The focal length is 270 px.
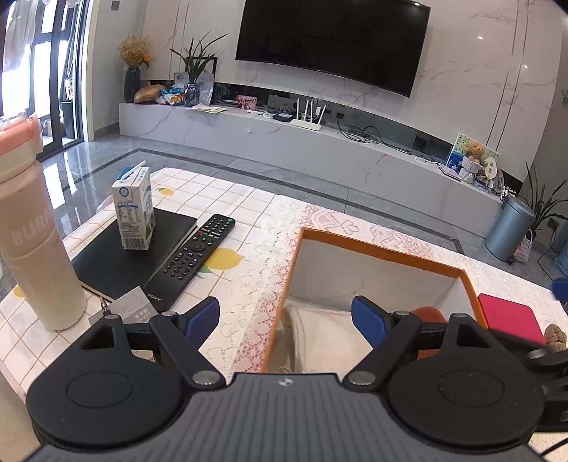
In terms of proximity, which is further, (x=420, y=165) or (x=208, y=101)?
(x=208, y=101)

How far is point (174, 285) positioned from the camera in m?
0.313

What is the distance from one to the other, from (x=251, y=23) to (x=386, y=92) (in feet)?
3.392

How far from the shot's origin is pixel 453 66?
1229 mm

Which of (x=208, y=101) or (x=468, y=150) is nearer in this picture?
(x=468, y=150)

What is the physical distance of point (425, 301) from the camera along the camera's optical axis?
304mm

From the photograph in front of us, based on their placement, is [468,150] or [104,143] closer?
[468,150]

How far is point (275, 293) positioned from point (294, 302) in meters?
0.030

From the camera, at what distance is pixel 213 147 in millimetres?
1788

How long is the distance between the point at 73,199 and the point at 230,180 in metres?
0.954

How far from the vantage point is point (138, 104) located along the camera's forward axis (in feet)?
5.676

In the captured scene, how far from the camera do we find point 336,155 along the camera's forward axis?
160.2 cm

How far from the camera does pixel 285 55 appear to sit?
1.445 meters

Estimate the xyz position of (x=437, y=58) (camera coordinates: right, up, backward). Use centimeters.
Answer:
(100.7, 118.3, -123.7)

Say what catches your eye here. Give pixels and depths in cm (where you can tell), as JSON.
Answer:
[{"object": "milk carton", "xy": [134, 213], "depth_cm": 31.3}, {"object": "beige bottle", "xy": [34, 245]}, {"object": "remote", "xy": [194, 254], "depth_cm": 36.4}]

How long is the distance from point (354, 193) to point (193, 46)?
168.3cm

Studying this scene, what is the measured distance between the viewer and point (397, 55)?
125.3 cm

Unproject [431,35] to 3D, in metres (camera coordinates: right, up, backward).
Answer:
(0.959, 1.323, -1.156)
